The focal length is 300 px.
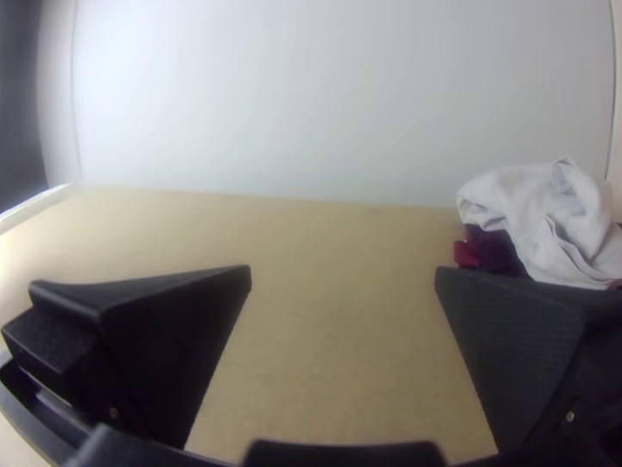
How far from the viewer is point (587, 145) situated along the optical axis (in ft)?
1.489

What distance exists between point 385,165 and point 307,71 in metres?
0.280

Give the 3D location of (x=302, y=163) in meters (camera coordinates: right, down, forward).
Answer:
(-0.021, -0.165, 0.695)

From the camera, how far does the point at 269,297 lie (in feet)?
1.078

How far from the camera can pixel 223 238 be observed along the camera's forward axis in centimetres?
46.4

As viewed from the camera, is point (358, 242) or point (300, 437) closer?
point (300, 437)

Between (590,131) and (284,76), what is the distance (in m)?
0.762

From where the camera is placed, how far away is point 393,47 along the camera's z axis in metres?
0.517

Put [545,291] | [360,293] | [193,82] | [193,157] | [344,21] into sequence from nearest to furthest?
[545,291]
[360,293]
[344,21]
[193,82]
[193,157]

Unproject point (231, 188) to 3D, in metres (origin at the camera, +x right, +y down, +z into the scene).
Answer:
(-0.221, -0.118, 0.791)

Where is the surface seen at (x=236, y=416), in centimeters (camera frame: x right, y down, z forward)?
(-6.1, 14.1, 19.2)

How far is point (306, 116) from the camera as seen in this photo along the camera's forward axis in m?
0.642

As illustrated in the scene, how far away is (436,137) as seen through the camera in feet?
1.891

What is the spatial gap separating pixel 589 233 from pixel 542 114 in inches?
19.85

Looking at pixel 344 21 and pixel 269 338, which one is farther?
pixel 344 21

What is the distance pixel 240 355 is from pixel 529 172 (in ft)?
1.245

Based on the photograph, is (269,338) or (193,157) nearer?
(269,338)

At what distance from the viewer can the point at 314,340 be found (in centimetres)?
26.8

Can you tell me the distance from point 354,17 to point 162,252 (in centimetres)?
59.0

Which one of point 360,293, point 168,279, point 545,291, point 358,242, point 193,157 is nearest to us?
point 545,291

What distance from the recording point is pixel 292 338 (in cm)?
27.1

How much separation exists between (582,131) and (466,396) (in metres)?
0.680

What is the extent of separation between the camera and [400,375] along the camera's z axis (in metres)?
0.220
